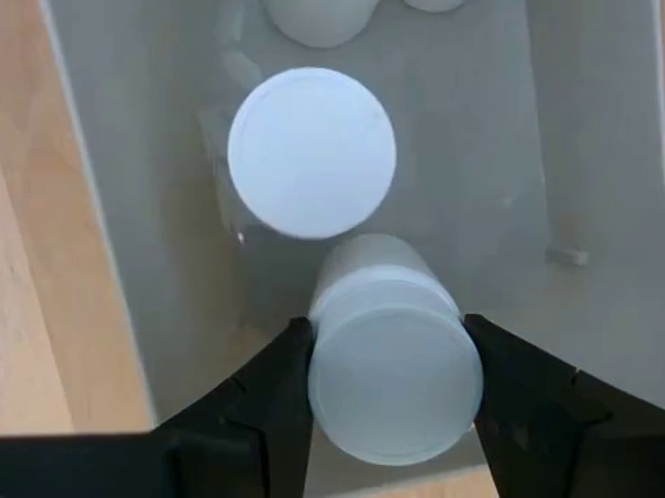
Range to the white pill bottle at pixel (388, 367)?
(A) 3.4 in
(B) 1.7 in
(A) 3.4 in
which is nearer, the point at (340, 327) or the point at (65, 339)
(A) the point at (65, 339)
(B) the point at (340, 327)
(B) the point at (340, 327)
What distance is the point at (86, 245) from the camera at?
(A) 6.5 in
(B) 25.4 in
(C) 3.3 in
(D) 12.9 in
(A) 6.5 in
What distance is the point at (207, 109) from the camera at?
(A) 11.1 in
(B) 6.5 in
(B) 6.5 in
